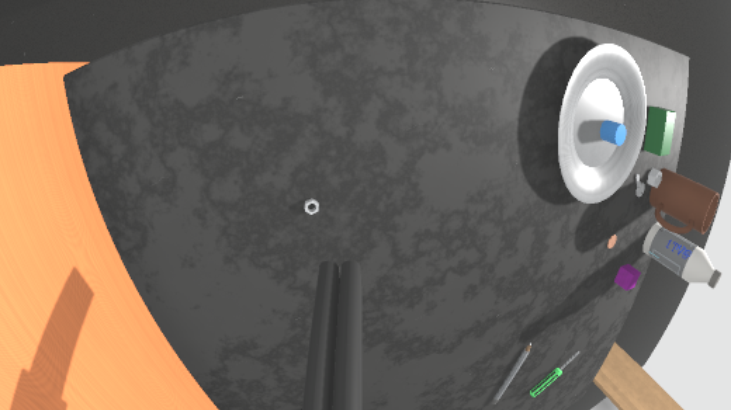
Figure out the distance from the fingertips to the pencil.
438mm
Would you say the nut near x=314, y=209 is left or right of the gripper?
Left
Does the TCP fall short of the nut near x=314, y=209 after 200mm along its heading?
Nope
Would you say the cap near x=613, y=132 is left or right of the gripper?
Right
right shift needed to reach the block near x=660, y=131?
Yep
